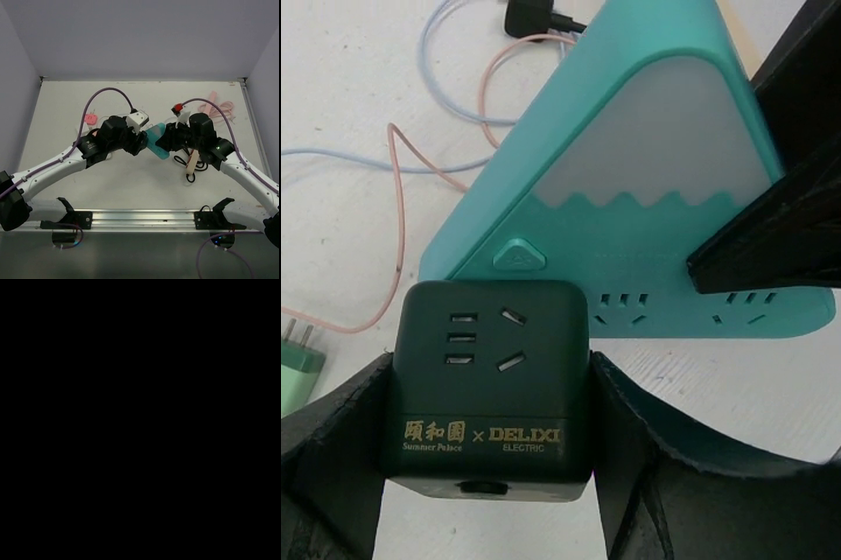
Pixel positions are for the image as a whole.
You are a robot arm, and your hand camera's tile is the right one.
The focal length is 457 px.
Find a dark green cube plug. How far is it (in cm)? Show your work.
Position in the image: (490, 363)
Edge pixels: (486, 281), (486, 491)
Apparent size = 491 - 281 = 210 px
Actual size ~ 5.7 cm
Distance from the camera = focal length * actual size / apparent size = 457 * 5.7 / 210 = 12.4 cm
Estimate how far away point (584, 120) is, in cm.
9.7
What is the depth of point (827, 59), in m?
0.114
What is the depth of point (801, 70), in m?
0.117
